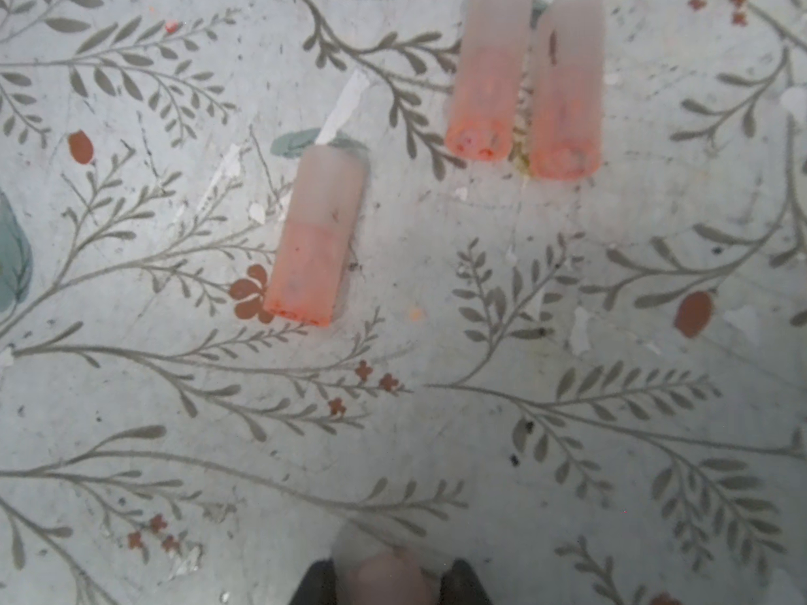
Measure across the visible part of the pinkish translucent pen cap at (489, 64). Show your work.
True span ~ 1.5 cm
Endpoints: (459, 60), (521, 70)
Span in pixels = sqrt((521 - 459)**2 + (70 - 60)**2) = 63 px
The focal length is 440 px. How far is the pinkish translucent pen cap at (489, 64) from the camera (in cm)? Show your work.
Depth = focal length * true span / span in pixels = 440 * 1.5 / 63 = 10.5 cm
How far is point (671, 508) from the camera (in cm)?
9.5
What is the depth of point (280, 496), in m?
0.101
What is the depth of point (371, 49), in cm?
11.4
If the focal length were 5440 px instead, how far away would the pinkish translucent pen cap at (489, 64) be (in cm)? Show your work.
Depth = focal length * true span / span in pixels = 5440 * 1.5 / 63 = 129.5 cm
